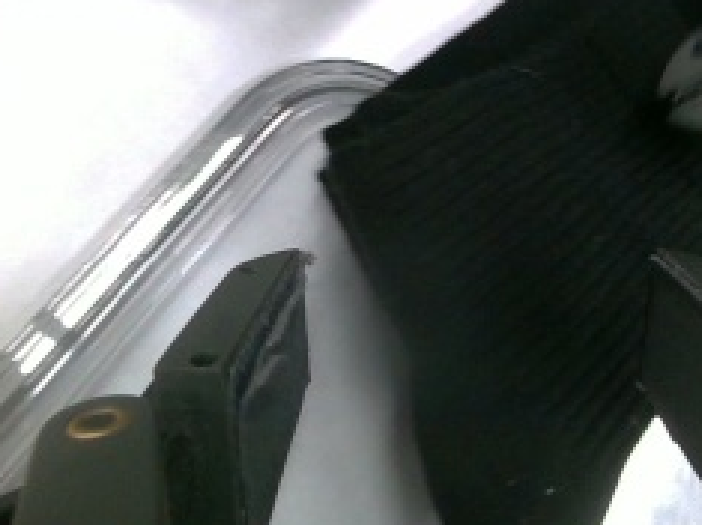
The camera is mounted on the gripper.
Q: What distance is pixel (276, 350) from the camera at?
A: 0.084 meters
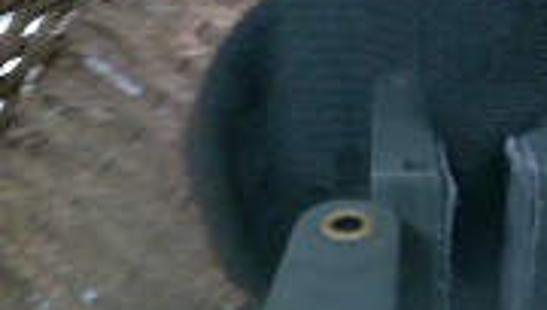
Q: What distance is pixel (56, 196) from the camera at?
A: 0.209 meters
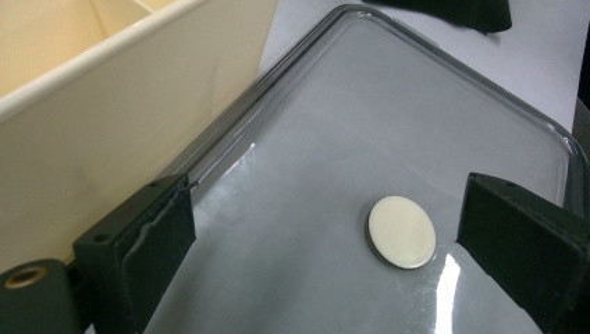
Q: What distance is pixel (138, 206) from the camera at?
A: 0.069 meters
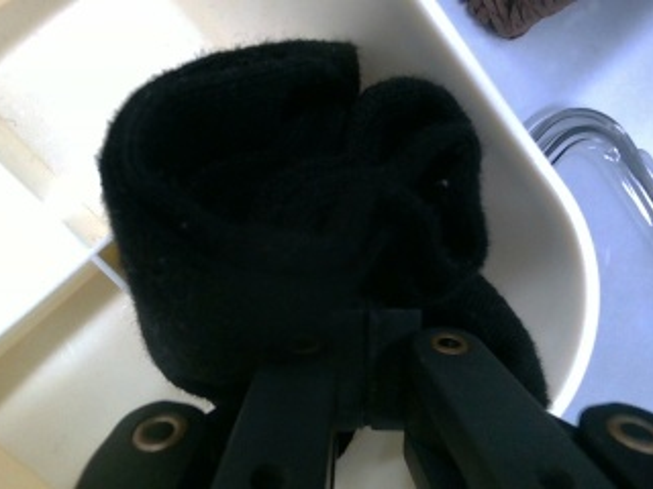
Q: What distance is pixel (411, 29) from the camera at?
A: 0.064 meters
